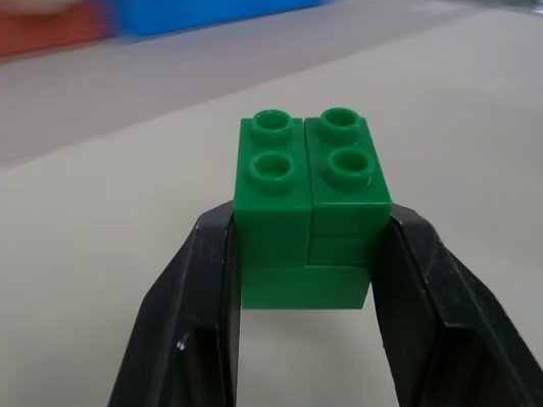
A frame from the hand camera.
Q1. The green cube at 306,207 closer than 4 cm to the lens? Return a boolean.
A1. false

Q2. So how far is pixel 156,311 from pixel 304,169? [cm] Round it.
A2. 4 cm

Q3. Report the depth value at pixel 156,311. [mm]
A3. 65 mm

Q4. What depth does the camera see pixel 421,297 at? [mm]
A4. 66 mm

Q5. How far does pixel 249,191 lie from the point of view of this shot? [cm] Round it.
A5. 8 cm

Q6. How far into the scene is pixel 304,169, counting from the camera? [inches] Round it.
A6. 4 in

